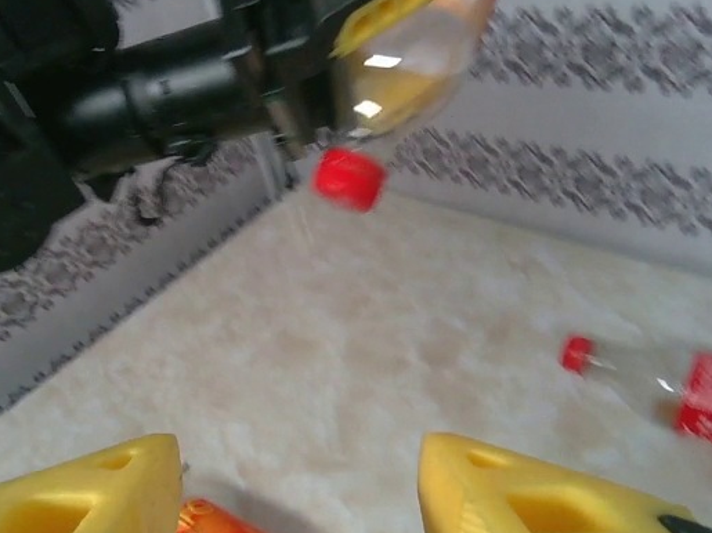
Operator: From the camera's viewpoint, on which side of the red-labelled bottle at (685, 388) is the cap at (349, 180) not located: left or right?
Robot: Right.
Operator: Which way, right or left, would the cap at (349, 180) travel in the picture if someone kicked it straight away from the red-labelled bottle at (685, 388)?
Robot: Left.
Operator: For which would a laser rangefinder at the camera measure a longer light flight time: the red-labelled bottle at (685, 388) or the cap at (349, 180)?
Robot: The red-labelled bottle.
